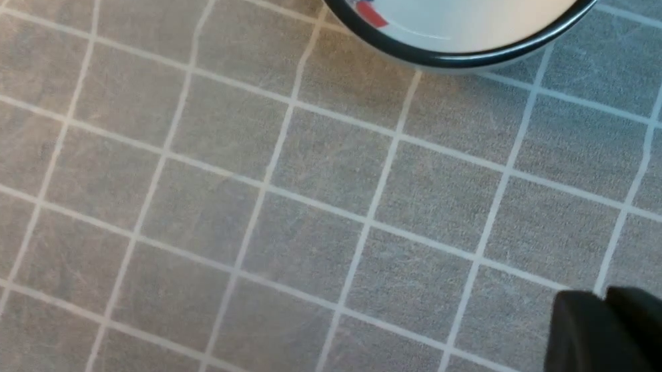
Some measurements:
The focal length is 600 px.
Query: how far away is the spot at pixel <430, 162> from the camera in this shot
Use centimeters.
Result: 25.4
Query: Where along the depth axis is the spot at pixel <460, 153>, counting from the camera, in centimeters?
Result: 25.2
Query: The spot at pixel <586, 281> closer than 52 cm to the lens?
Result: Yes
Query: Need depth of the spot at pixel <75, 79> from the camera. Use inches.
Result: 11.2
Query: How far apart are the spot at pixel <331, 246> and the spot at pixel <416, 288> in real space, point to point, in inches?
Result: 1.6
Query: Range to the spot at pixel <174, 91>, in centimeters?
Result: 27.5
